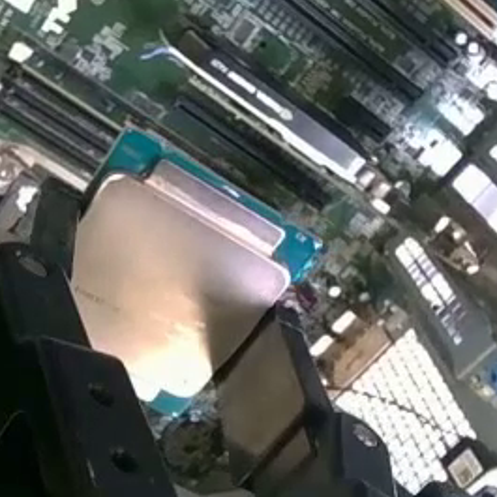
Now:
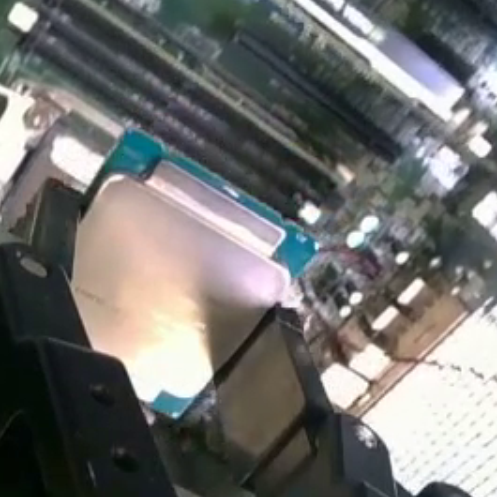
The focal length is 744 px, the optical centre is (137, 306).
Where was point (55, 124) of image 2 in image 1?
[20, 176]
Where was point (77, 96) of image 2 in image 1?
[39, 151]
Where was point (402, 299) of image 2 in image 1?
[335, 328]
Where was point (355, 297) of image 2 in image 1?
hidden
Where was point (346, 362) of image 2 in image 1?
hidden
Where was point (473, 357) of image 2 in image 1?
[389, 385]
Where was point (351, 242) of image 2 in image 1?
hidden
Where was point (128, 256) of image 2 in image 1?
moved
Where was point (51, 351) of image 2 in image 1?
on the gripper
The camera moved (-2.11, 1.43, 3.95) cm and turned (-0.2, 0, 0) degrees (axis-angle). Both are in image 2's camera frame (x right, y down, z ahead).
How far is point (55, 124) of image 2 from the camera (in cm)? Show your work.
Match in image 1: (20, 176)
Lens distortion: small
Without the rotation = (20, 176) rotated by (0.2, 0, 0) degrees = (20, 173)
Shift in y = 173 − 124 = 49 px
Pixels from centre = 173 − 306 = -133 px
Depth = (focal length × move down − pixels from centre × move ahead) ÷ shift = (744 × 1.43 − (-133) × 3.95) ÷ 49 = (1063.92 − (-525.35)) ÷ 49 = 1589.27 ÷ 49 = 32.4 cm
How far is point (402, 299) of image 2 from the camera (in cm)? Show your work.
Match in image 1: (335, 328)
Lens distortion: small
Without the rotation = (335, 328) rotated by (0.2, 0, 0) degrees = (335, 325)
Shift in x = 335 − 402 = -67 px
Pixels from centre = 335 − 137 = 198 px
Depth = (focal length × move right − pixels from centre × move ahead) ÷ shift = (744 × (-2.11) − 198 × 3.95) ÷ (-67) = (-1569.84 − 782.1) ÷ (-67) = -2351.94 ÷ (-67) = 35.1 cm
